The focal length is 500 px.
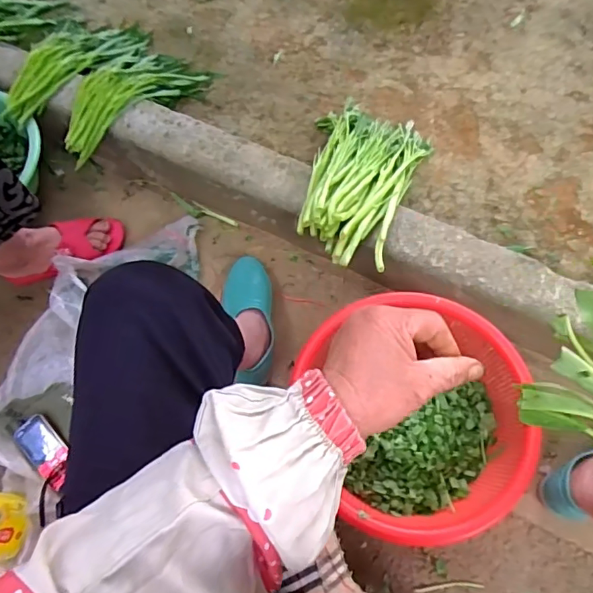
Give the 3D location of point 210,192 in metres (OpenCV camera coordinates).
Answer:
(-0.160, -0.194, 0.928)

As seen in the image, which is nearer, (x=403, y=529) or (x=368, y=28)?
(x=403, y=529)

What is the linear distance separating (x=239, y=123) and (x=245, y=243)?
0.244m

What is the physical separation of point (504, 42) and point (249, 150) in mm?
623

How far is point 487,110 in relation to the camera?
3.280 feet

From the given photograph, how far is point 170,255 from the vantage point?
3.049 ft

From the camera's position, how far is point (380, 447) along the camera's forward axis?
2.412 feet

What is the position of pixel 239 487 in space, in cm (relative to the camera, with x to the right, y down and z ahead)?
(-3.2, 10.6, 27.6)

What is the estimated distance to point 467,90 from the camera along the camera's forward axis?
3.356ft

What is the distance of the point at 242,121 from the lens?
1003mm

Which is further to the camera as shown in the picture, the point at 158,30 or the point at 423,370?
the point at 158,30

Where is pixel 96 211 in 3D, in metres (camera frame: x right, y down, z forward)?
(-0.428, -0.182, 1.063)

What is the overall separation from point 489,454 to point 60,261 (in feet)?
2.628

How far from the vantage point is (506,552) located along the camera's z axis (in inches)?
29.50

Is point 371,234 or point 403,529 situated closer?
point 403,529

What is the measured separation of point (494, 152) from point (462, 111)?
0.117 m

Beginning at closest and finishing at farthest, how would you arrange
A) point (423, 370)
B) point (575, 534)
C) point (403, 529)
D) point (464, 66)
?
point (423, 370), point (403, 529), point (575, 534), point (464, 66)

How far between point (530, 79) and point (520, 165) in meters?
0.221

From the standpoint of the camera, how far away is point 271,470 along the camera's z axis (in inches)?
10.98

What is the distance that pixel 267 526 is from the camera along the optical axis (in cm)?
27.7

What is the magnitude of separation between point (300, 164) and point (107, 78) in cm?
38.7

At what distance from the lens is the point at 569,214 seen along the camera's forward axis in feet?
2.900

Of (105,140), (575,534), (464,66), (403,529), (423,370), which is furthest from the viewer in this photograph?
(464,66)
